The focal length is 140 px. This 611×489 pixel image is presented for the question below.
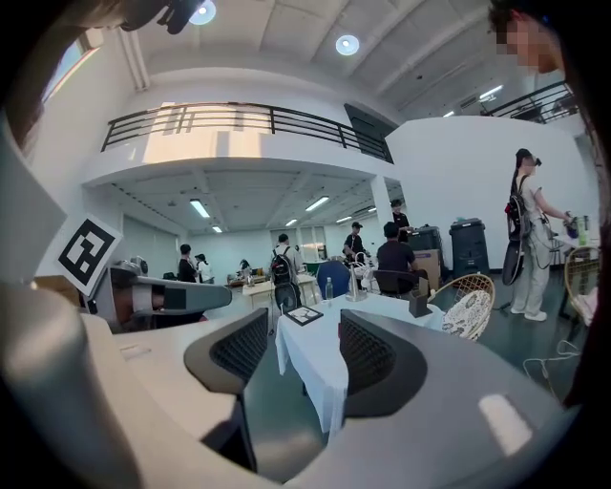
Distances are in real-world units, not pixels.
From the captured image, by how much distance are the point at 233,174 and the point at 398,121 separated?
5283mm

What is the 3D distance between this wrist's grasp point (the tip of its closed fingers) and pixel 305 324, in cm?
68.7

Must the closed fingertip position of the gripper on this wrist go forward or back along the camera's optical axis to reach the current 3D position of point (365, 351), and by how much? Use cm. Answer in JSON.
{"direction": "back", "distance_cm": 4.0}

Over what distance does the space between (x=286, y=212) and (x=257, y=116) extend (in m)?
3.253

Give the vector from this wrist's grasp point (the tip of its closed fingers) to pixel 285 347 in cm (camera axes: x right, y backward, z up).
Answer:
(-10.0, -64.4, -58.0)

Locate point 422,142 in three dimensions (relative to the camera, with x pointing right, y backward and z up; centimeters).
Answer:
(245.0, -212.6, 204.5)

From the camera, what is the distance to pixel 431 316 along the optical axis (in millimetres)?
459

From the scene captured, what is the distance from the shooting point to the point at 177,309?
0.333ft

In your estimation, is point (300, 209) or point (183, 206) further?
point (300, 209)

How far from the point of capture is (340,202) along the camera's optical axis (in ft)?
15.315

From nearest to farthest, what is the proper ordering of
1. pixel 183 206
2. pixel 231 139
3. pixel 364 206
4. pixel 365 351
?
pixel 365 351 → pixel 231 139 → pixel 183 206 → pixel 364 206

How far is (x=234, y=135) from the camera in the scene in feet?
5.329

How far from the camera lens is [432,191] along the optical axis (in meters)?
2.207

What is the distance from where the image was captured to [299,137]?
207.4 cm

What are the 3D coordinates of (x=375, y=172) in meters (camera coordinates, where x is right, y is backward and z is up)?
(1.476, -2.623, 1.425)

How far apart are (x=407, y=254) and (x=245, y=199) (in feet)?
11.895

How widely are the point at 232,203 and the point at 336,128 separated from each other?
124.60 inches

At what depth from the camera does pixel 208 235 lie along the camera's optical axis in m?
5.240

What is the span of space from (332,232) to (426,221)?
10.914 feet

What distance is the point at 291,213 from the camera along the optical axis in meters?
5.123

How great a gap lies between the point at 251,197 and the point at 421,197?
3.927 metres

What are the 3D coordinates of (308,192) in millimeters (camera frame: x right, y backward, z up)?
(136, -3814, 1344)

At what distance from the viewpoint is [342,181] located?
11.208 feet

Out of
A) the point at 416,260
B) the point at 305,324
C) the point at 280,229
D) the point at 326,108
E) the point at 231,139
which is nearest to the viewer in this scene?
the point at 305,324

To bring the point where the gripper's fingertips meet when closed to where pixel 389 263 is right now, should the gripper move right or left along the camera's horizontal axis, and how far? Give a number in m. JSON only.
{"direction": "right", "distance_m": 1.078}

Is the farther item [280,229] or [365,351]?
[280,229]

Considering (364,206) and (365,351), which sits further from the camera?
(364,206)
